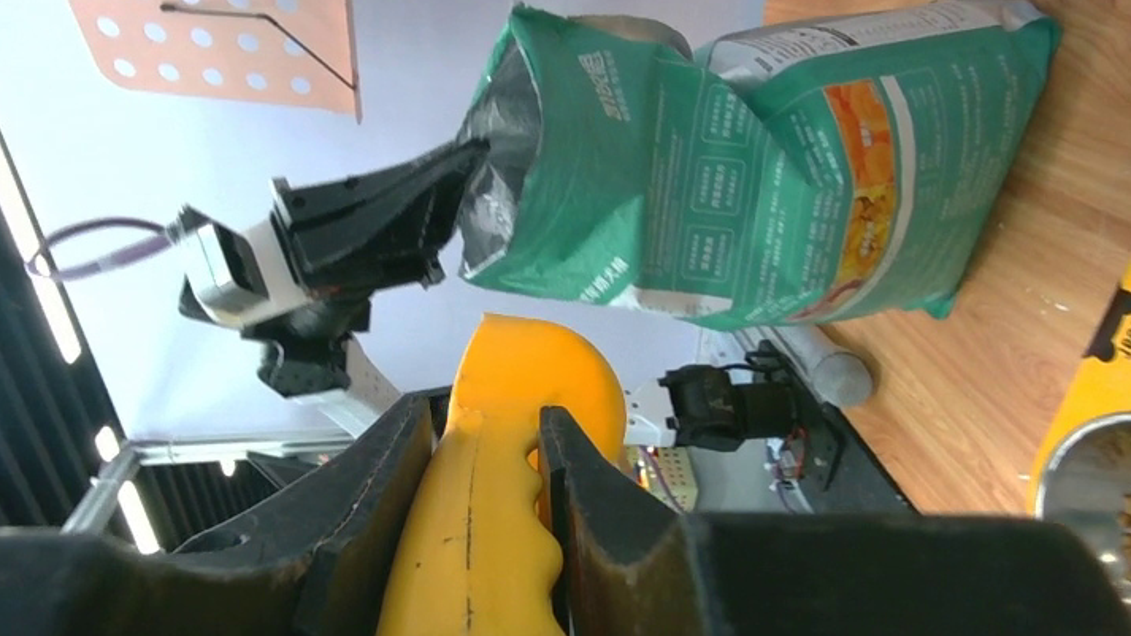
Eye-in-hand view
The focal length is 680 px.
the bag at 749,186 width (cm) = 17.4
